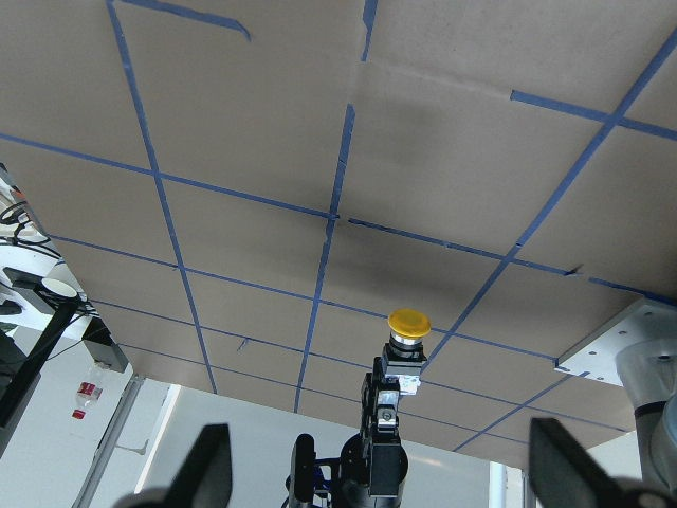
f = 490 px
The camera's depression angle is 34 deg.
